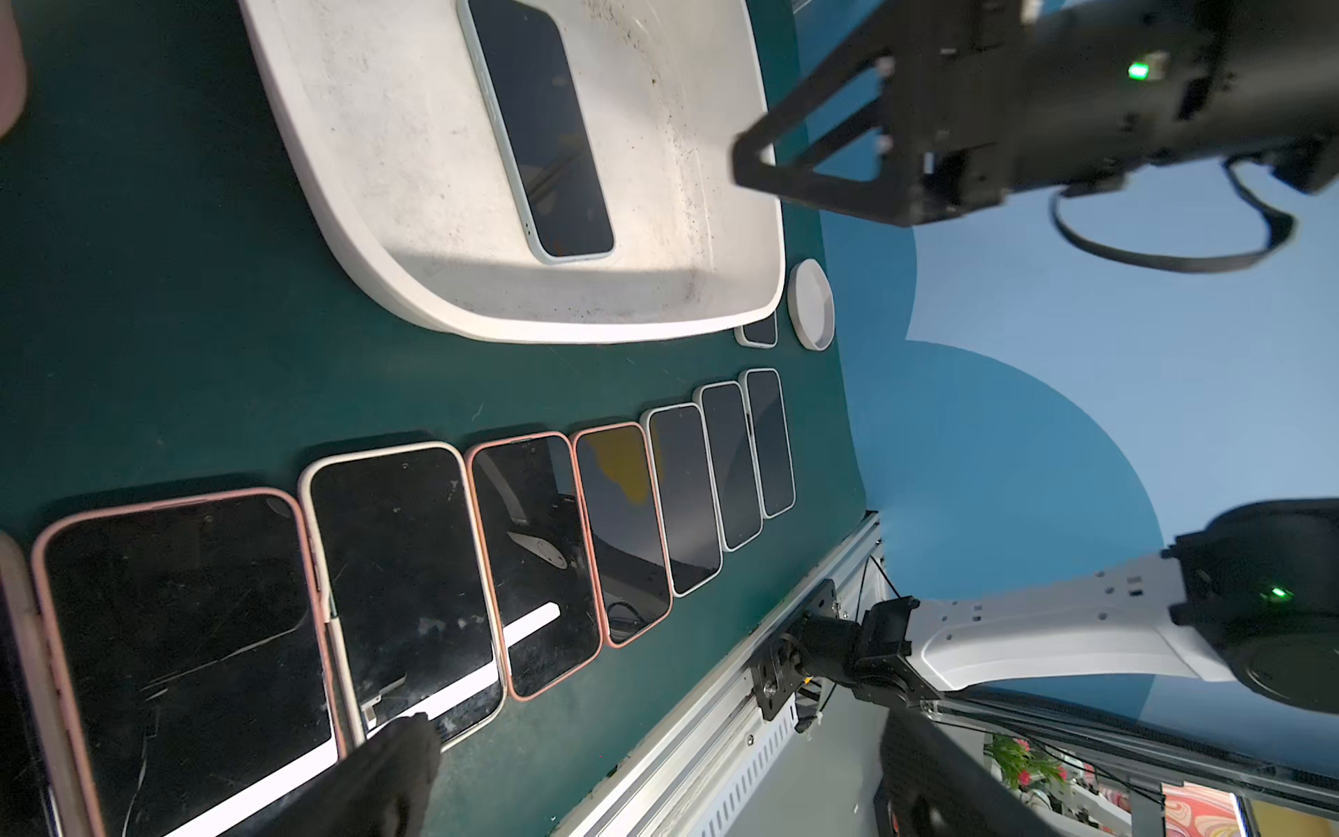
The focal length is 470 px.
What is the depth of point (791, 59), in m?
0.609
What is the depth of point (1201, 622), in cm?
26.9
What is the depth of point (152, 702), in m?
0.174
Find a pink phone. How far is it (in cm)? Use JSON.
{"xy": [523, 472], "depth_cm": 29.2}
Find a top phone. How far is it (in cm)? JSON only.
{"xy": [388, 503], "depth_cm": 23.5}
